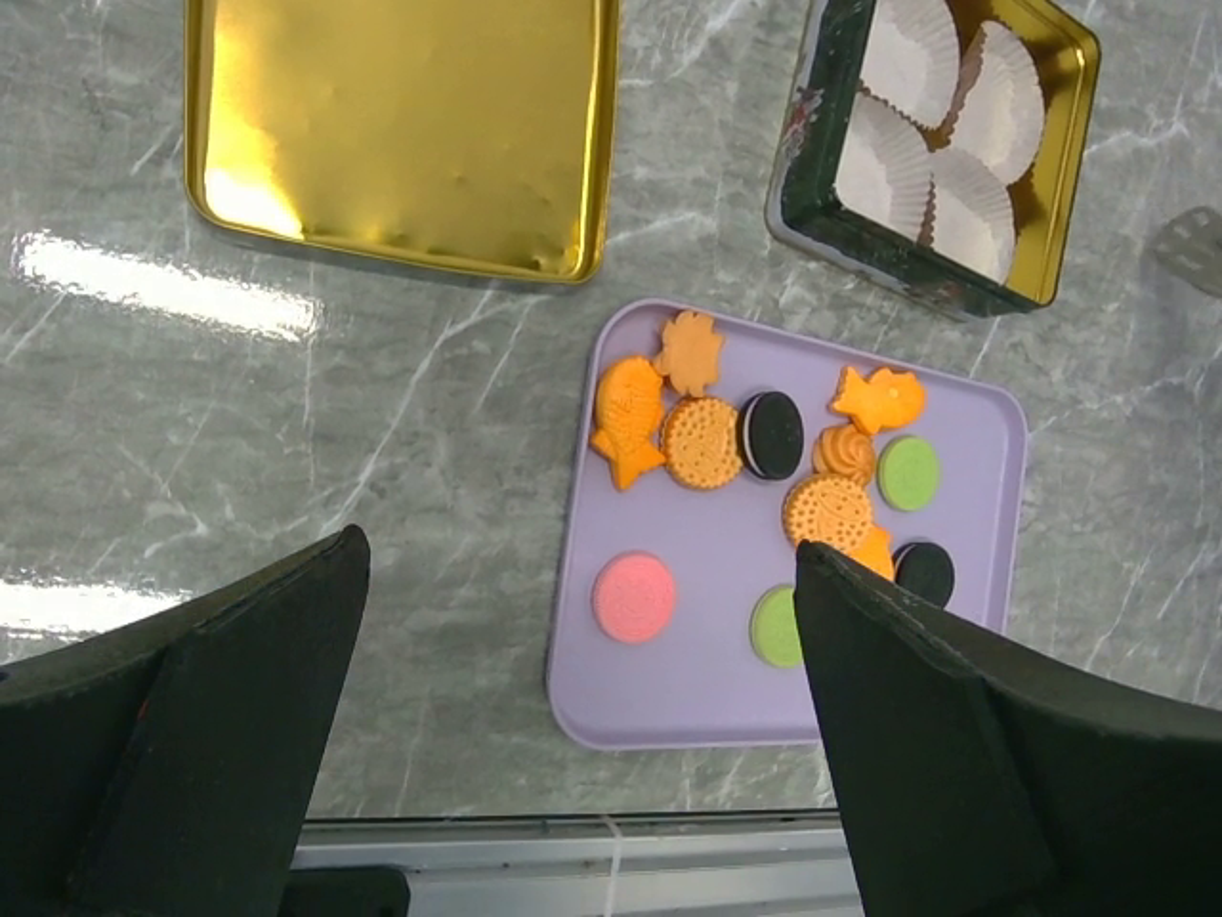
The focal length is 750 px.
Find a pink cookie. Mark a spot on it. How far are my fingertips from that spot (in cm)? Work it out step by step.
Where the fingertips would meet: pixel (578, 552), depth ≈ 14.9 cm
Pink cookie: pixel (634, 587), depth ≈ 36.9 cm
Forward = object depth - fingertip depth = 36.9 - 14.9 = 22.0 cm
Right of the fingertips ≈ 1.9 cm
Down from the fingertips ≈ 4.3 cm
Total distance = √(forward² + right² + down²) = √(22.0² + 1.9² + 4.3²) = 22.5 cm
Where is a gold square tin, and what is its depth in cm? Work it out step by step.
Location: (417, 132)
Edges: (186, 141), (611, 141)
Span in the image = 611 - 186 = 425 px
Actual span ≈ 18.2 cm
Depth = focal length × actual span / span in the image = 750 × 18.2 / 425 = 32.1 cm
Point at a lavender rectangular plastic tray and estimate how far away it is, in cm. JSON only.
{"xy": [690, 688], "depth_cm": 39.1}
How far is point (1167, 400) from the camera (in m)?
0.563
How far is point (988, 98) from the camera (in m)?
0.438
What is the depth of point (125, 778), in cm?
7.6
